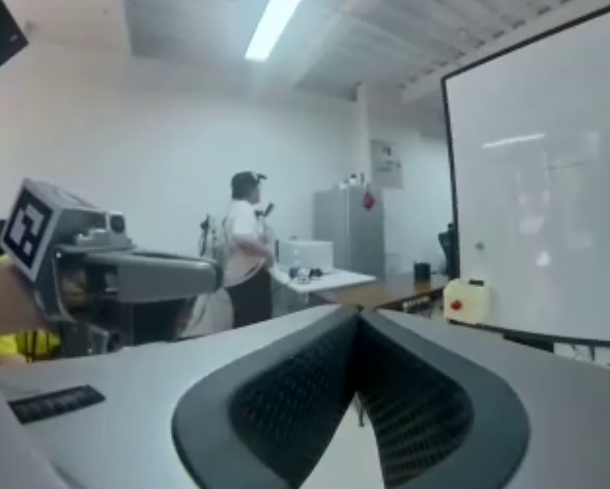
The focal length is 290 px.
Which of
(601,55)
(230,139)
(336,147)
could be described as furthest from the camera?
(336,147)

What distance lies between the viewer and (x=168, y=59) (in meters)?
3.202

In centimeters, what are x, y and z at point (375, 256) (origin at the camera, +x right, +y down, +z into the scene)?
(86.4, 16.7, 370.8)

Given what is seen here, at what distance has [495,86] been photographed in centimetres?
92.4

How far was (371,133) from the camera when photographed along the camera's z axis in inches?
168.73

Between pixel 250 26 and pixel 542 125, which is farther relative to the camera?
pixel 250 26

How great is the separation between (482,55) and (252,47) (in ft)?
9.794

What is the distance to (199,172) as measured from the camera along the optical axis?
3476 mm

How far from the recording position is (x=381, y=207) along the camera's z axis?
3761mm

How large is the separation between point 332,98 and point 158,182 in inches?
110.79

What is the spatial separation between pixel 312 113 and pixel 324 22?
4.888ft

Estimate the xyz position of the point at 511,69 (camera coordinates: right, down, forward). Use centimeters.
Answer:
(82.3, -65.8, 84.9)

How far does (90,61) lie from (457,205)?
13.717 feet

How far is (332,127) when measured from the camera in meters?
4.239

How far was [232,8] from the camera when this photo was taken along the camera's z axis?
2532 mm

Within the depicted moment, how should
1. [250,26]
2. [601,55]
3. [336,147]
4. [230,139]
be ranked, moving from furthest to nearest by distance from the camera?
[336,147] > [230,139] > [250,26] > [601,55]

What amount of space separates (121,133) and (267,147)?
181.2 centimetres

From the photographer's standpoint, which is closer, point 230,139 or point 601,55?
point 601,55

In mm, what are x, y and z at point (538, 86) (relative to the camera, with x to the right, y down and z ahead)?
(869, -538, 773)

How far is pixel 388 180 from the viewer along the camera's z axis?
4447 mm

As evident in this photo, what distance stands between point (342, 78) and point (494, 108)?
3765mm

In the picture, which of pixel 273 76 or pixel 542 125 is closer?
pixel 542 125

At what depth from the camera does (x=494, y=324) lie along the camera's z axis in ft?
3.438
